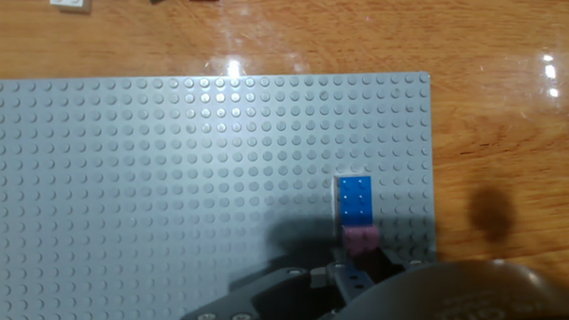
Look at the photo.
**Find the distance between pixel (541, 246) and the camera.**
Approximately 0.243 m

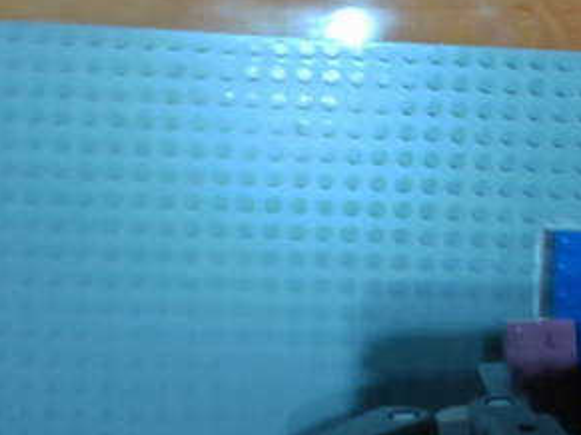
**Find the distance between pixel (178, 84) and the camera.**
Approximately 0.279 m

